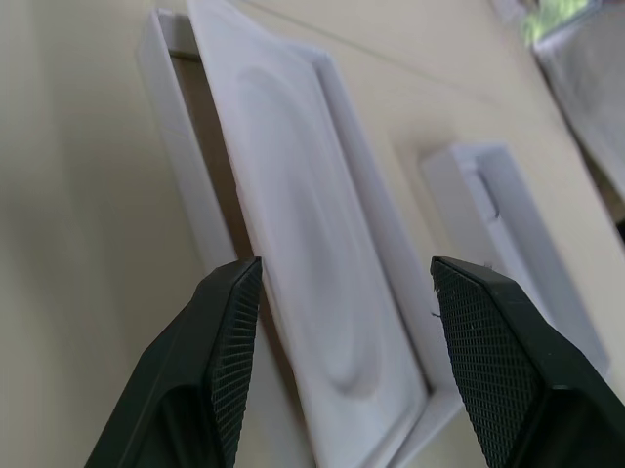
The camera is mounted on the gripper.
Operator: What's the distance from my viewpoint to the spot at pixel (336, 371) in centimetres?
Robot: About 11.9 centimetres
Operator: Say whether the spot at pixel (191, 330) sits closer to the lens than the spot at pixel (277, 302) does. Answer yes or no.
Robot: Yes
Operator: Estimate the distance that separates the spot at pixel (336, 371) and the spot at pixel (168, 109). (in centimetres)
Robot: About 10.0 centimetres
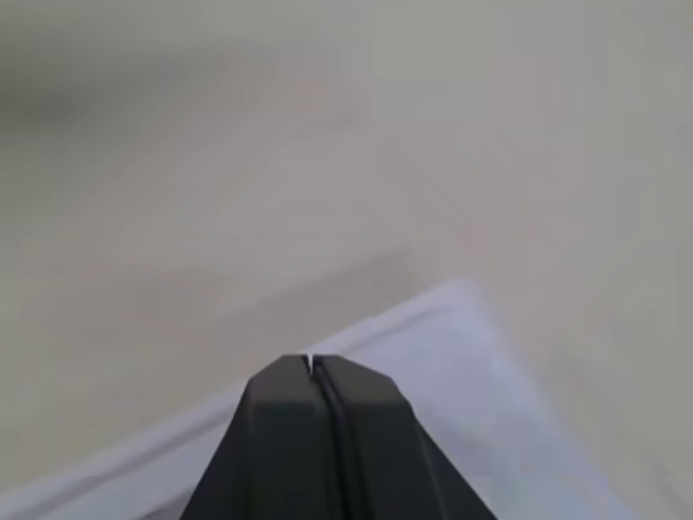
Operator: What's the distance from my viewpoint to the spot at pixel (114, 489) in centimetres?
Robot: About 11.1 centimetres
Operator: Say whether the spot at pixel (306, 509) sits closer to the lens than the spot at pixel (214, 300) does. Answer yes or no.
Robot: Yes
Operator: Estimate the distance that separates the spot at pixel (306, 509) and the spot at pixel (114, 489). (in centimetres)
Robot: About 6.1 centimetres
